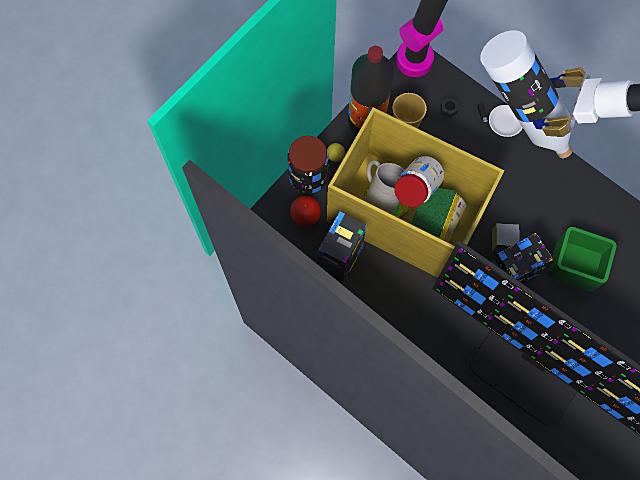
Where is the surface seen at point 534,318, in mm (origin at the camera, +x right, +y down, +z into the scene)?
(390, 143, 1516)

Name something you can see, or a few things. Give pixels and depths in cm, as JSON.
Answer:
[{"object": "bottle", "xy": [369, 86], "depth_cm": 172.8}, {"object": "box", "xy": [341, 246], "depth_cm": 169.9}]

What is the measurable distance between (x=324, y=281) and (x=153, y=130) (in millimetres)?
672

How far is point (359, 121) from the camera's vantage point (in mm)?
1888

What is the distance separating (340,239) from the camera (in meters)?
1.704

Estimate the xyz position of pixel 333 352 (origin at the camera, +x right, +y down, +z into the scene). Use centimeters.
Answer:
(3.1, 25.4, 188.5)

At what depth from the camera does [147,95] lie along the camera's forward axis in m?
2.957

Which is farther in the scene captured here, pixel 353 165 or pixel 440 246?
pixel 353 165

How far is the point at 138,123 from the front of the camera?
2.924m

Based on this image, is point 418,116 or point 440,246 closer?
point 440,246

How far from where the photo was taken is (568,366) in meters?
1.612

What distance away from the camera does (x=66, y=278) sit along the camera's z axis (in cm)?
275.4

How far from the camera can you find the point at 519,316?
5.115 ft

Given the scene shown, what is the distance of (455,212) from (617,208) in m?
0.391

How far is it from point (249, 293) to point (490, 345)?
2.044 ft

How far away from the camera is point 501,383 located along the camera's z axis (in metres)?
1.775

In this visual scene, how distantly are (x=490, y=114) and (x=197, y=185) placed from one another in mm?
804
